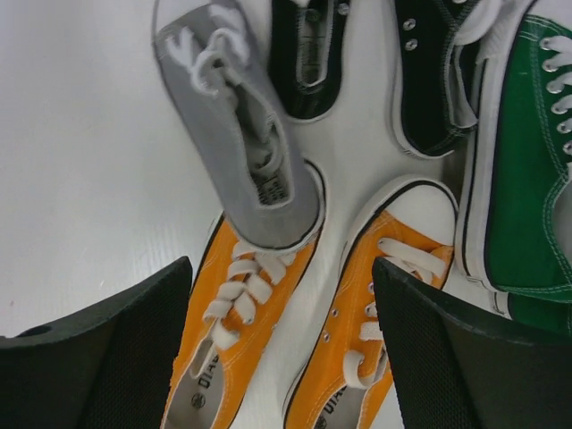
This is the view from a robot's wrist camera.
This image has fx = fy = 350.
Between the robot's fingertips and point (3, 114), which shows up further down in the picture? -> The robot's fingertips
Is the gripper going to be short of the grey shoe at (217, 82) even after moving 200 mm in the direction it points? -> Nope
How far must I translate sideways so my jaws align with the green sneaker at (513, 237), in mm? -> Right: 164 mm
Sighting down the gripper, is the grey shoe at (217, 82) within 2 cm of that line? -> Nope
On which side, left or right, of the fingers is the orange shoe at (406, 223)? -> Right
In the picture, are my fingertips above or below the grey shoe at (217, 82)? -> Below
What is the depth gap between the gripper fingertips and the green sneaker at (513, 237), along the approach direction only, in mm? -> Approx. 65 mm
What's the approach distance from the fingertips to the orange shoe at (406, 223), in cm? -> Approx. 8.4 cm
